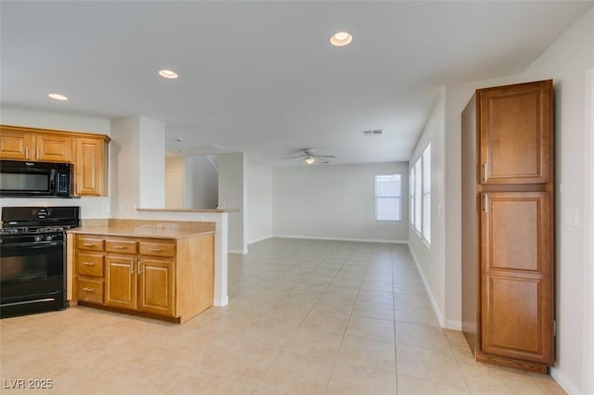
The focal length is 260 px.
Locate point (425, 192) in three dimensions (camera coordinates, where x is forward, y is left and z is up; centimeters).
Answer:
(455, -223, 9)

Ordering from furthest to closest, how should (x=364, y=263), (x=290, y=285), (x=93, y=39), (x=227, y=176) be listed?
1. (x=227, y=176)
2. (x=364, y=263)
3. (x=290, y=285)
4. (x=93, y=39)

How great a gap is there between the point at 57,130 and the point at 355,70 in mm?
3780

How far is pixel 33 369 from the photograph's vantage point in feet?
6.74

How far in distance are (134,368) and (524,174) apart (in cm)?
339

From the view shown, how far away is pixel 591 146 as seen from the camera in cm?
168

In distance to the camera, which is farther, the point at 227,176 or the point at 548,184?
the point at 227,176

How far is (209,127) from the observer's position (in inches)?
169

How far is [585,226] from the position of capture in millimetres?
1720

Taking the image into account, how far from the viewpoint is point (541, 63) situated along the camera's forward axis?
218 centimetres

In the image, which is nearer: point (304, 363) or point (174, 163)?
point (304, 363)

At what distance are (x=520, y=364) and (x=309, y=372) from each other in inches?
64.9

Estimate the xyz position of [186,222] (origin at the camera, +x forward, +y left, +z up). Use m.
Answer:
(3.44, 1.46, -0.34)

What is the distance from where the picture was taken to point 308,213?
9.10 meters

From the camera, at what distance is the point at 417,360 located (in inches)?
86.8

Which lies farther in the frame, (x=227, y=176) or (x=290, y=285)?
(x=227, y=176)

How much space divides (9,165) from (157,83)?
215cm

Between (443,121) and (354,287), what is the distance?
261cm

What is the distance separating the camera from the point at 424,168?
15.0 ft

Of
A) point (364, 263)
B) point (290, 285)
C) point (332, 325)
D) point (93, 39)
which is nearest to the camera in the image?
point (93, 39)

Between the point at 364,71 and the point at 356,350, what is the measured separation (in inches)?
99.6

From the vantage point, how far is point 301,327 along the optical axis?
9.06ft

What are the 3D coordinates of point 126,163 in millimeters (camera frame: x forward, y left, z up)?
(3701, 2405, 478)
